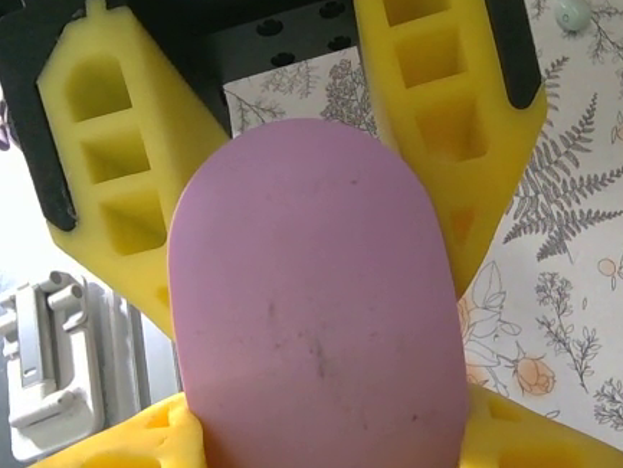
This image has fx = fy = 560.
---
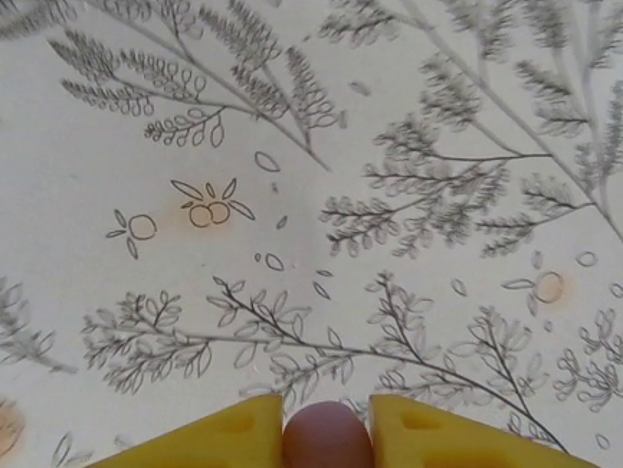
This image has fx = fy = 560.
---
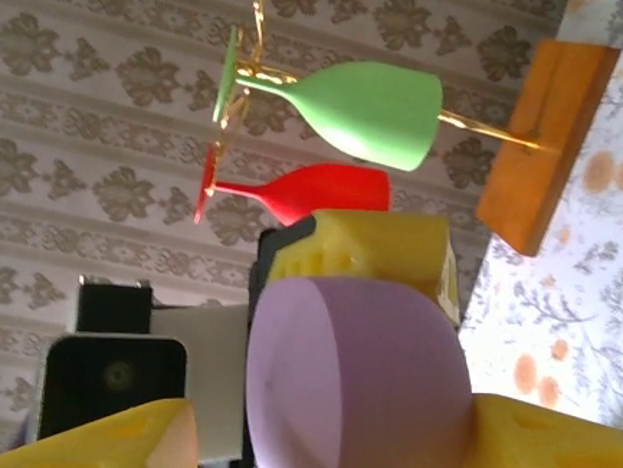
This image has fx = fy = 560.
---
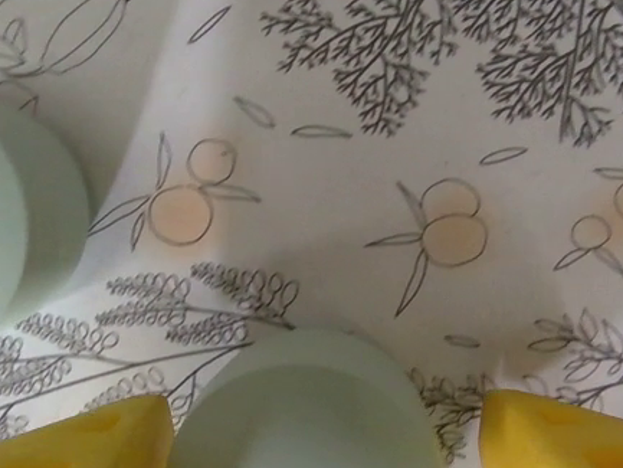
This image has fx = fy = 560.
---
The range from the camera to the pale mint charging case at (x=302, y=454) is 8 centimetres.
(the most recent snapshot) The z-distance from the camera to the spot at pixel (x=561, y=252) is 9 centimetres.
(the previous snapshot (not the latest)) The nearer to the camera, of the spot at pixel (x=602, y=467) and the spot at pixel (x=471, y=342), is the spot at pixel (x=602, y=467).
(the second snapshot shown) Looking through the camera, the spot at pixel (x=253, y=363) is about 14 centimetres away.
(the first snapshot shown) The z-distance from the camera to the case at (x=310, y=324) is 8 centimetres.
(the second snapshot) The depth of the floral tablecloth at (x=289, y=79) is 12 centimetres.
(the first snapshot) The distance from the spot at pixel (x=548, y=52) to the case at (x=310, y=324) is 30 centimetres.
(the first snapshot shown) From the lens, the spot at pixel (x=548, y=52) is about 32 centimetres away.
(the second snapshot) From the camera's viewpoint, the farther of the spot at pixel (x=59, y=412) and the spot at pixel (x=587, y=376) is the spot at pixel (x=587, y=376).
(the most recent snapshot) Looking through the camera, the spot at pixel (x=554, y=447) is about 7 centimetres away.
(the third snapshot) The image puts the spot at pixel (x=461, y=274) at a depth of 76 centimetres.
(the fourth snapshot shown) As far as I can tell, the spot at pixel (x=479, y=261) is 10 centimetres from the camera.
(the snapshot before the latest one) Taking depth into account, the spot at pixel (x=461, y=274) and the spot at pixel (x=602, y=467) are 71 centimetres apart.
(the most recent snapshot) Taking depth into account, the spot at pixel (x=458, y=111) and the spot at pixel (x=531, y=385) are 5 centimetres apart.
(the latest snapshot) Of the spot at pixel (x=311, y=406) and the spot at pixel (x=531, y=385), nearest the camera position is the spot at pixel (x=311, y=406).
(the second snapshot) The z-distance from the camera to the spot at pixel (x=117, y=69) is 11 centimetres.
